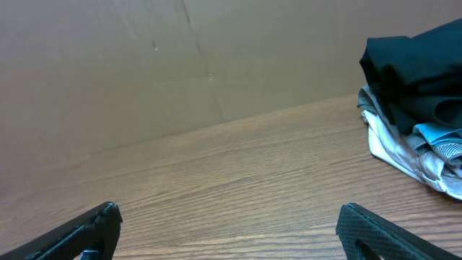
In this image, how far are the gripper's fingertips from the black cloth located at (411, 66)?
26.9 cm

